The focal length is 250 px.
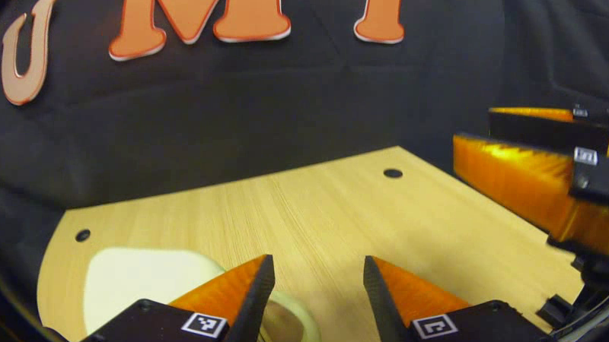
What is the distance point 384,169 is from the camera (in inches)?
25.38

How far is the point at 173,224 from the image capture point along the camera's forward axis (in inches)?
19.33

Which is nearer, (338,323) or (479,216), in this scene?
(338,323)

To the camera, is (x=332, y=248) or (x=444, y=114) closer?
(x=332, y=248)

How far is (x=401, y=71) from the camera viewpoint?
21.76 inches

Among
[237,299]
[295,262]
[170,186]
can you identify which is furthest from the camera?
[170,186]

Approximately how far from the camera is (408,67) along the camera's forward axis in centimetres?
54.9

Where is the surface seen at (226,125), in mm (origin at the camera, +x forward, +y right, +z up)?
(510, -176, 112)

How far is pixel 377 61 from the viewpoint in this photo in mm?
516

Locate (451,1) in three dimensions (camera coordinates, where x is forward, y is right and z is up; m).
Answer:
(0.424, 0.414, 0.549)

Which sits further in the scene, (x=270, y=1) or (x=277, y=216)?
(x=277, y=216)

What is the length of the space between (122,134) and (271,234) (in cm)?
42.0

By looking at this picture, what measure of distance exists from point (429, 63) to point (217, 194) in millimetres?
713

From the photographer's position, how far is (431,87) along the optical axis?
1.979 ft

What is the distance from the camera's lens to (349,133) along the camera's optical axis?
632mm

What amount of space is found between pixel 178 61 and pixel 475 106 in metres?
0.876

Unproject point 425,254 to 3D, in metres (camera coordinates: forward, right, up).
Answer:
(0.383, 0.219, -0.181)

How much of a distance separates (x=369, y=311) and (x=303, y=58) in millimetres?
554

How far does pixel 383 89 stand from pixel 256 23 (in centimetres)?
37.0

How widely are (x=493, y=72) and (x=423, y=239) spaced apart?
26.74 inches

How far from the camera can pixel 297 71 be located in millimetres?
478

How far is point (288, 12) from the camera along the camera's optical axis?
0.385 meters

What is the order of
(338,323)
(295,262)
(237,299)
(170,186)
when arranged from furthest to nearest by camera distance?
1. (170,186)
2. (295,262)
3. (338,323)
4. (237,299)
